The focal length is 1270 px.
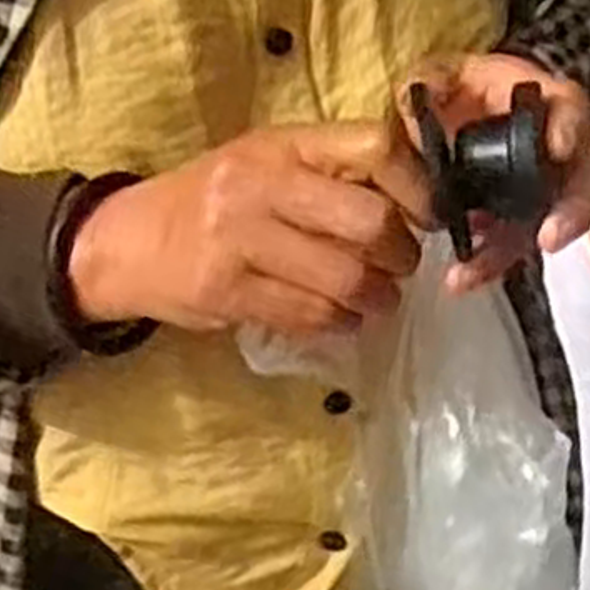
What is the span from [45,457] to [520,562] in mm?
243

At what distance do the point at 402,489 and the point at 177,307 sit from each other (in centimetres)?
16.7

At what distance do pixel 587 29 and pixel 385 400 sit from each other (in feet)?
0.854

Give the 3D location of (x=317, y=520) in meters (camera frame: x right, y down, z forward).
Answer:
(0.011, 0.113, 0.637)

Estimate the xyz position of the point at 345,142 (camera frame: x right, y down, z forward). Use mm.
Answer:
(18, -55, 458)

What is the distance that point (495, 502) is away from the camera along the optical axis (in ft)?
1.822

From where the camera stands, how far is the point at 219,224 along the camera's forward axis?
46.1 centimetres

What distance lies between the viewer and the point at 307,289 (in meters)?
0.461

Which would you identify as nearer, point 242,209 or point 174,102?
point 242,209

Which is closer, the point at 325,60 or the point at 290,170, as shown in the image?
the point at 290,170

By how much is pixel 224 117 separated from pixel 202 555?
0.724ft

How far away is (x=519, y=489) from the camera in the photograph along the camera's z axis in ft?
1.750

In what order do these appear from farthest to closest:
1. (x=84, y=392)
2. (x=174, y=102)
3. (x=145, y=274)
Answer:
1. (x=84, y=392)
2. (x=174, y=102)
3. (x=145, y=274)

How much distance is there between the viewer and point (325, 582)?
0.678 meters

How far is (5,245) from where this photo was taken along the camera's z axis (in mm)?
525

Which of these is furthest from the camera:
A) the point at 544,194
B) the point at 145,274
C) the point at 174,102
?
the point at 174,102

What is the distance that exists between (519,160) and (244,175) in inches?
3.87

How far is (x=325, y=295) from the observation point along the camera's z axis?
0.462m

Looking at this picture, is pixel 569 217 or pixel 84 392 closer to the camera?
pixel 569 217

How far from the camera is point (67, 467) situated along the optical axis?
643mm

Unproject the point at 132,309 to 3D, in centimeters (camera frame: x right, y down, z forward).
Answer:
(-6.3, 0.6, 50.5)

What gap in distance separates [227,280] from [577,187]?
133 mm

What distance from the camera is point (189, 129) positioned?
565mm
